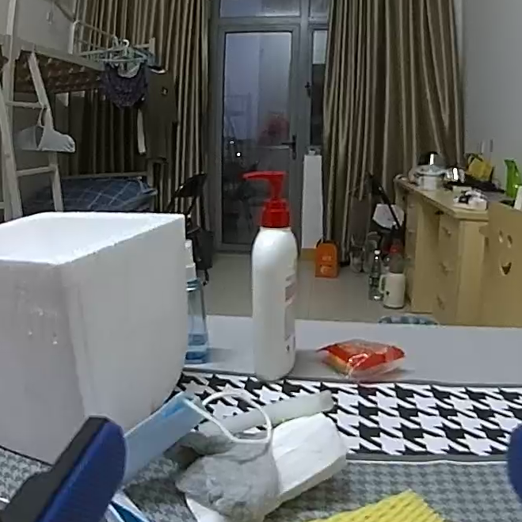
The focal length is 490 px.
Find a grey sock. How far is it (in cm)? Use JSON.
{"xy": [232, 484], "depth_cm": 26.4}
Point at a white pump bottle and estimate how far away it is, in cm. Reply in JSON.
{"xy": [276, 294], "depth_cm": 43.8}
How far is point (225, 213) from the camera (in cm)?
408.4
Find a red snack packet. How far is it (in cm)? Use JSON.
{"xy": [363, 357], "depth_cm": 47.2}
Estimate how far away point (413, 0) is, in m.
3.391
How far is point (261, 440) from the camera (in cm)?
30.0
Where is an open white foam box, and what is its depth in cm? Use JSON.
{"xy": [58, 318], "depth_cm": 26.5}
